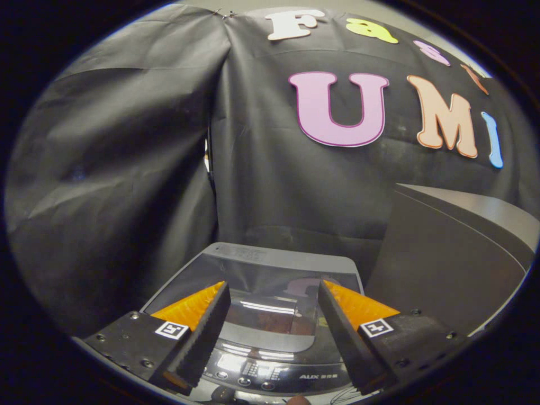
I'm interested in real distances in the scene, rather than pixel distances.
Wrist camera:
1. Tell me the distance between the spot at pixel (392, 259) and the spot at pixel (169, 283).
0.444 m
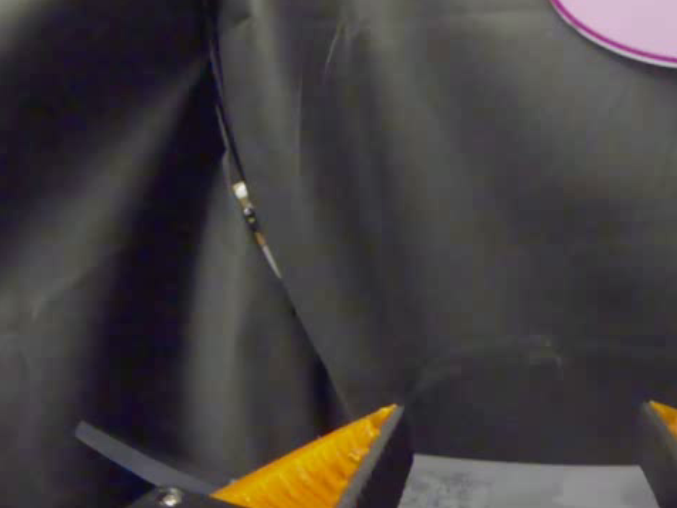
2. Tell me the distance between the spot at pixel (415, 122) and the spot at pixel (582, 71).
0.115 m
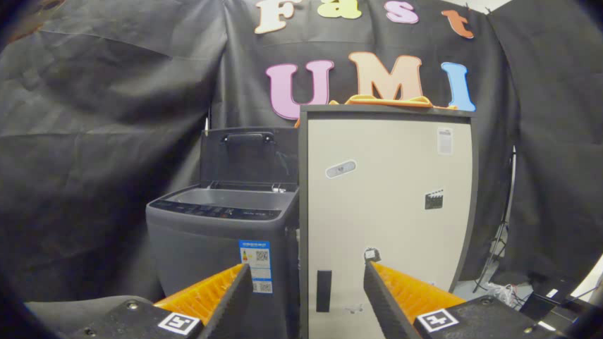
3. Tell me the distance between the spot at pixel (333, 183) and the spot at pixel (281, 95).
0.706 m
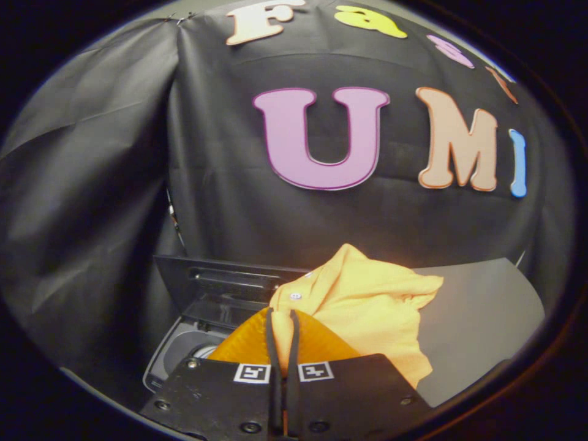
4. Tell me the distance between the spot at pixel (293, 208) and the spot at pixel (392, 108).
0.396 m
